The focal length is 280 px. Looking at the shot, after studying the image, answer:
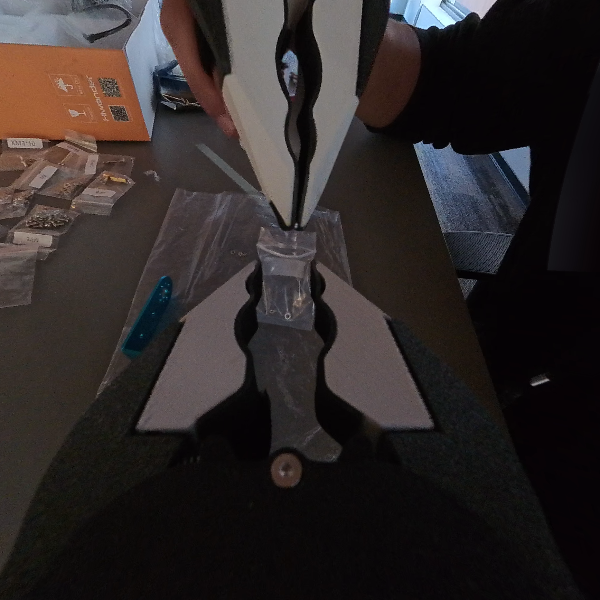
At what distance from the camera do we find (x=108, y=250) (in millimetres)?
229

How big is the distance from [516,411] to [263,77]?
316 millimetres

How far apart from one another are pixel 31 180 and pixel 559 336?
496 mm

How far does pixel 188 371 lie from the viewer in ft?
0.247

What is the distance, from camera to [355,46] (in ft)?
0.395

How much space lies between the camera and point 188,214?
10.43 inches

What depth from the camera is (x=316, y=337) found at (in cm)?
21.3

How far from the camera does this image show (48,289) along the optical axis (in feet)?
0.664

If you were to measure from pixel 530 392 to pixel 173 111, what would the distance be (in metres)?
0.522

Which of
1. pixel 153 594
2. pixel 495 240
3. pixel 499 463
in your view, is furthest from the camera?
pixel 495 240

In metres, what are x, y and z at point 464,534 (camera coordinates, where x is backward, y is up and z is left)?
(-0.046, -0.037, -0.026)

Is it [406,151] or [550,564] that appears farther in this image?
[406,151]

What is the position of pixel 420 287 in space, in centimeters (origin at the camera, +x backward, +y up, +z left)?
(-25.7, 1.2, -10.9)

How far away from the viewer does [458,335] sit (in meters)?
0.234

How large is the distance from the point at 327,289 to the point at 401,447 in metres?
0.063

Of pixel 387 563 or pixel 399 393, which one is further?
pixel 399 393

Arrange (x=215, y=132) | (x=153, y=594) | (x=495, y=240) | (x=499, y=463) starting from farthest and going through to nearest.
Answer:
(x=495, y=240) > (x=215, y=132) > (x=499, y=463) > (x=153, y=594)

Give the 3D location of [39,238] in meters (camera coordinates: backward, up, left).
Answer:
(-0.222, 0.051, 0.217)

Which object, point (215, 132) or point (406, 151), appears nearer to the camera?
point (215, 132)

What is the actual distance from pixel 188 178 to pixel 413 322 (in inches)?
10.66

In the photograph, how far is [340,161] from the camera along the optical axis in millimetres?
356

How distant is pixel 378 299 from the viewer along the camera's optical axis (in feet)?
0.796

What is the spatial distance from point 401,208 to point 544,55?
17.0 centimetres
